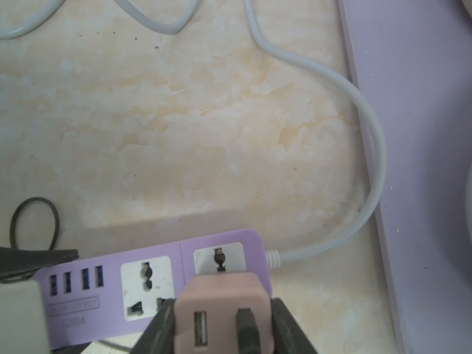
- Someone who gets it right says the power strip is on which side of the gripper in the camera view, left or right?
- Left.
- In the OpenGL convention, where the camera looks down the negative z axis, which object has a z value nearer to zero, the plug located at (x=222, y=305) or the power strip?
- The plug.
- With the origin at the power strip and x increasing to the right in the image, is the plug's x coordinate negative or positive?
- Positive.
